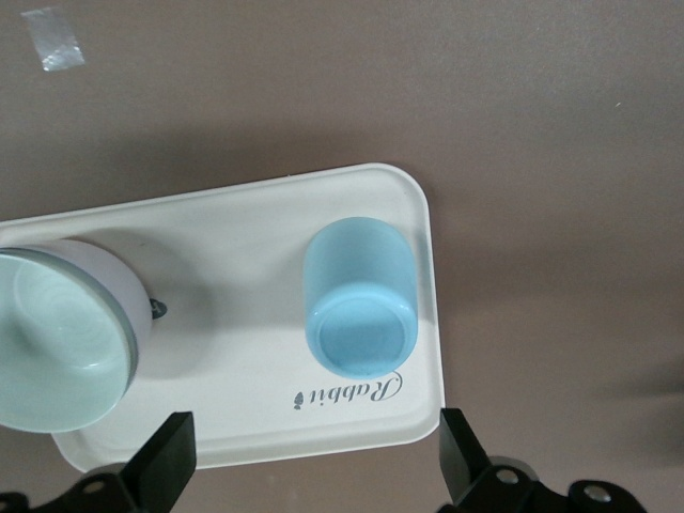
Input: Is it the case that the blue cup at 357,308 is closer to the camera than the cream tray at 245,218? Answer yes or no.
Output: yes
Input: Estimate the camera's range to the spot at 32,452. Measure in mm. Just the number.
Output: 346
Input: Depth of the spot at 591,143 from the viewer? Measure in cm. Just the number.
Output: 25.6
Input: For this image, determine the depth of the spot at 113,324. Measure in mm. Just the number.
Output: 231
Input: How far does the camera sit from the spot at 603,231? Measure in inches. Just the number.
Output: 10.9
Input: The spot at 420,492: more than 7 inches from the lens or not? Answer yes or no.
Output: yes
